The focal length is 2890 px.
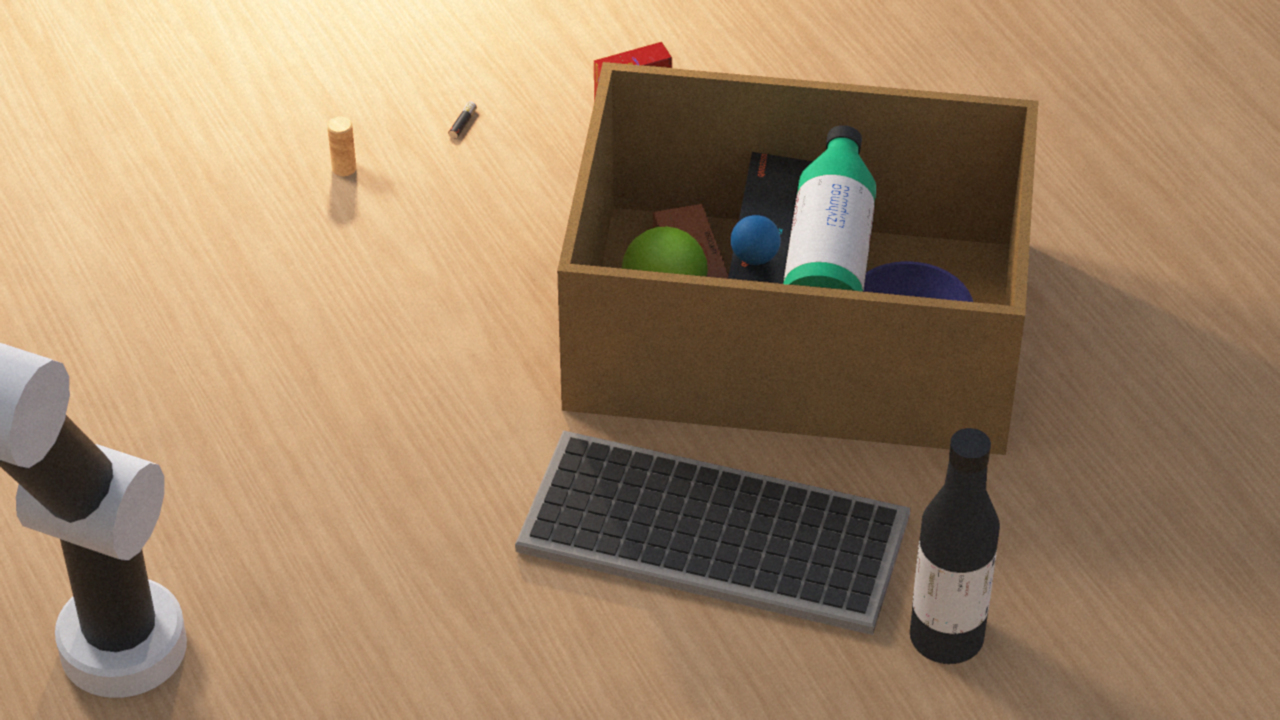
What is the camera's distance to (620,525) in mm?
2365

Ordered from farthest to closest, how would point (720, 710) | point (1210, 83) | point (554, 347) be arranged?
point (1210, 83) > point (554, 347) > point (720, 710)

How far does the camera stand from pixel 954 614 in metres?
2.243

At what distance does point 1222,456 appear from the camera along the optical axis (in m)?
2.438

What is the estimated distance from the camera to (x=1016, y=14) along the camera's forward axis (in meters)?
2.833

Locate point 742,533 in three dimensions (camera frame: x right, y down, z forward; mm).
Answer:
(84, 142, 2359)

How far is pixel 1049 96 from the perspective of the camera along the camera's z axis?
275.0 cm

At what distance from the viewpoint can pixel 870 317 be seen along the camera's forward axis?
7.682 feet

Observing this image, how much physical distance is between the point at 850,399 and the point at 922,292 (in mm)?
181

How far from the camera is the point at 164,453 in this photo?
244.2cm

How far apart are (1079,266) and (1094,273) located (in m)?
0.015

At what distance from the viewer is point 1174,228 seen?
2.627m

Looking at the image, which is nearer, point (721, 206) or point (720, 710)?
point (720, 710)

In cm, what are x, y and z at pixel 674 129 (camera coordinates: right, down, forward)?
(3.1, -20.5, 256.1)

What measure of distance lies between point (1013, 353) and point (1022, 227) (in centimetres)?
11.1

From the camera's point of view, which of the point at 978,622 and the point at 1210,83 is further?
the point at 1210,83

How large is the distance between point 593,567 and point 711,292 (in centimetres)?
24.4

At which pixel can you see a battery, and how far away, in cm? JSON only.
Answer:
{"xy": [462, 120], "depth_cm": 271.3}
